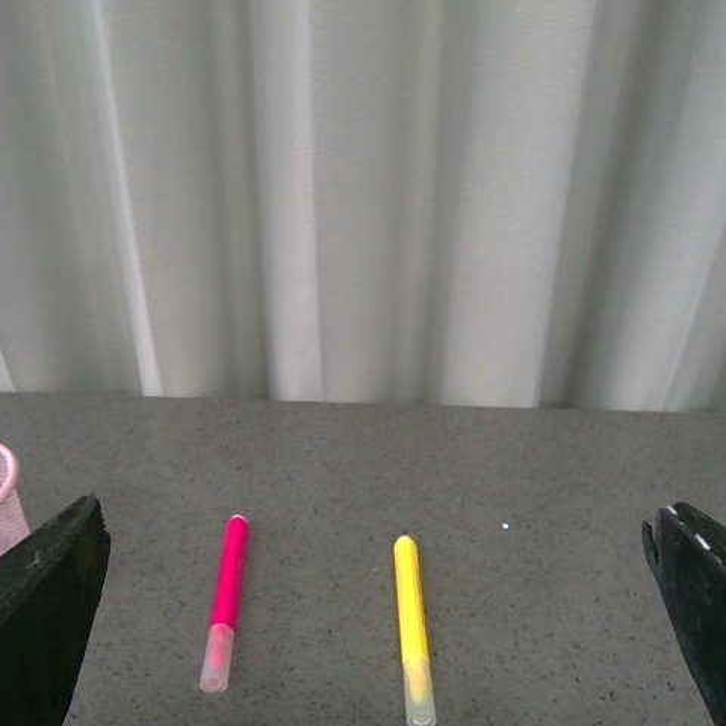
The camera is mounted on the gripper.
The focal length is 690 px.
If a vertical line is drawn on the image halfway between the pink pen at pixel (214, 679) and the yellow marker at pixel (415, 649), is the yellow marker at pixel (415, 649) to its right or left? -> right
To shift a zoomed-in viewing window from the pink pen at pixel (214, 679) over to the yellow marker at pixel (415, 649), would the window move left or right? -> right
